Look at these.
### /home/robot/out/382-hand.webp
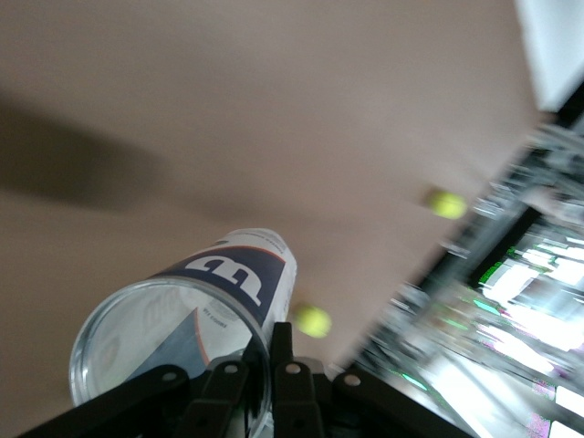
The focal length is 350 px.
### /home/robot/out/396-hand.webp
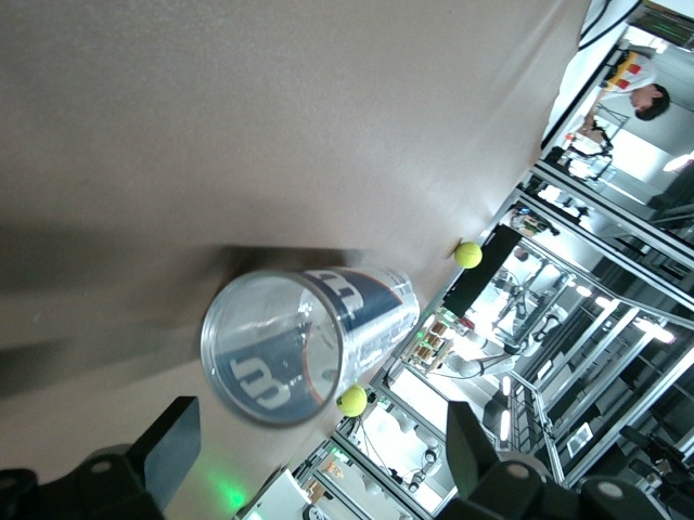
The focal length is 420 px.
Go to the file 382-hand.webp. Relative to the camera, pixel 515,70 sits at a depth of 74 cm.
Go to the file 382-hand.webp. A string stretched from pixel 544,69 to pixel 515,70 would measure 16 cm.
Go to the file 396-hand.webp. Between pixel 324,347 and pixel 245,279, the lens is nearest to pixel 245,279.
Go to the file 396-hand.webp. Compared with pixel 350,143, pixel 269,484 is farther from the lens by 53 cm.
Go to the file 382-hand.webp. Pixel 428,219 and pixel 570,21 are 52 cm apart.
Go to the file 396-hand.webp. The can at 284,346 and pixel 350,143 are 12 cm apart.
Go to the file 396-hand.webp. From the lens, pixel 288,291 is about 24 cm away.
